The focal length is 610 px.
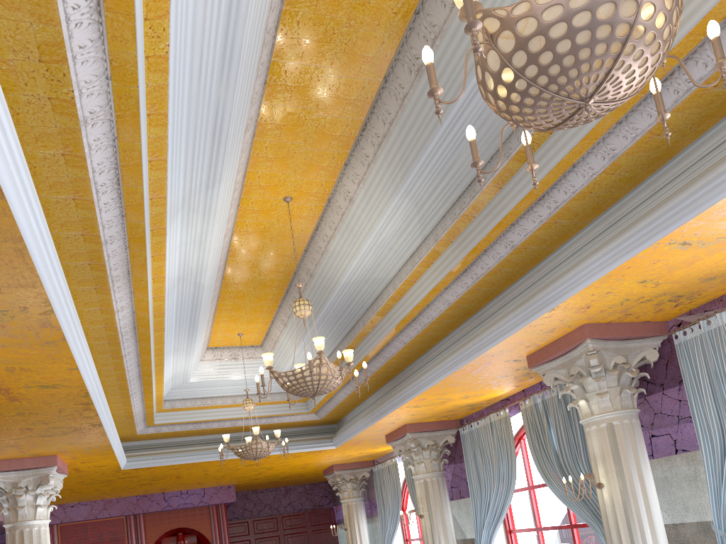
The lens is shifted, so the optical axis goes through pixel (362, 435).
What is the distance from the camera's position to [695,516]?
633cm

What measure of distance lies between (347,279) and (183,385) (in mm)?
4542

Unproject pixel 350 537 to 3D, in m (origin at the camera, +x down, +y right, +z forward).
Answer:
(2.56, -0.31, 15.09)

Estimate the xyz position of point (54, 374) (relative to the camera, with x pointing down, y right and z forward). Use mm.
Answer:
(-523, -2654, 5220)

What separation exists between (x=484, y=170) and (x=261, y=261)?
338 centimetres

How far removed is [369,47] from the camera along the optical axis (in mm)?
4379

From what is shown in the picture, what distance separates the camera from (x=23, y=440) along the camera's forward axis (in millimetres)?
7511

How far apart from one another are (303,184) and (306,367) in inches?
74.4

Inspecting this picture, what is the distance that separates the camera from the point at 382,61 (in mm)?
4521

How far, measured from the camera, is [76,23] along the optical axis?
2583mm

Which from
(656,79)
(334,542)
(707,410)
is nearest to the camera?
(656,79)

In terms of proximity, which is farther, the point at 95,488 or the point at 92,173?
the point at 95,488

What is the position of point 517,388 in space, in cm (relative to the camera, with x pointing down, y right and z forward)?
(-68, 225, 884)

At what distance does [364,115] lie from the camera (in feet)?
16.7

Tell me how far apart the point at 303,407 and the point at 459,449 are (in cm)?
302

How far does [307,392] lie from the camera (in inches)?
225

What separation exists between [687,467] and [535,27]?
5.53 metres

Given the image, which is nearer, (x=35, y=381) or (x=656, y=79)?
(x=656, y=79)

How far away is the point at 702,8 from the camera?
314cm

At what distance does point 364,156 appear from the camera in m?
5.42

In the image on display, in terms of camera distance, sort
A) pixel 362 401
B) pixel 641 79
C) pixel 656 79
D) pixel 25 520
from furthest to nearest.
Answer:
pixel 362 401 > pixel 25 520 > pixel 656 79 > pixel 641 79

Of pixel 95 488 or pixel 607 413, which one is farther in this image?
pixel 95 488

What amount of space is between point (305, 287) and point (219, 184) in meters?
3.00
